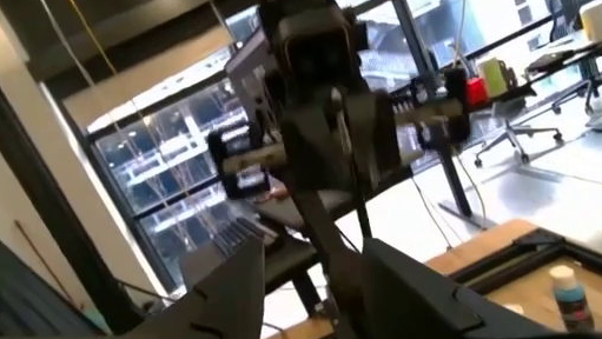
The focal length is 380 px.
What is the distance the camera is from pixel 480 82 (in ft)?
7.378

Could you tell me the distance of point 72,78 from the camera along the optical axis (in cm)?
329.1

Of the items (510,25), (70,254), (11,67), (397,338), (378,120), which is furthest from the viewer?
(510,25)

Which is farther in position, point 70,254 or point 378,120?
point 70,254

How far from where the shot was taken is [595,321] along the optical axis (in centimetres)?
53.0

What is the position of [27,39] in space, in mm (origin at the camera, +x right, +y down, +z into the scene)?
(-2316, -1103, 3131)

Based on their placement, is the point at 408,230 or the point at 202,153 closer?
the point at 408,230

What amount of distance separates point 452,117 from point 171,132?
3524 mm

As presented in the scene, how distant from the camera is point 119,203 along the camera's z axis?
3.482 metres

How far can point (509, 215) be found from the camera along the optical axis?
2.494 meters

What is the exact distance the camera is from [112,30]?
3.215m

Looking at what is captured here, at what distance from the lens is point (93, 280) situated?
0.569 meters

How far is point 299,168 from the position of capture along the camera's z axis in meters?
0.261

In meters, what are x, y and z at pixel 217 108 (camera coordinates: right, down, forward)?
(-0.784, -0.563, 3.549)

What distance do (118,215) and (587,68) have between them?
4471mm

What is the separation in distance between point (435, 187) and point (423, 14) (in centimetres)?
156.3

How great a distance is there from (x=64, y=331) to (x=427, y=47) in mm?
3800

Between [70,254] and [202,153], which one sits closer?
[70,254]

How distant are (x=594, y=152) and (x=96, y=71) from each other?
4.000m

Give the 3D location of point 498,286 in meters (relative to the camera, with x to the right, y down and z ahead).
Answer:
(0.346, 0.206, 0.674)

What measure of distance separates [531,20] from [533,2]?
0.151m

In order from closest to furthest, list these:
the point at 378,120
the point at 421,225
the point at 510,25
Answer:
the point at 378,120, the point at 421,225, the point at 510,25

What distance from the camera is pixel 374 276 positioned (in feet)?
0.300
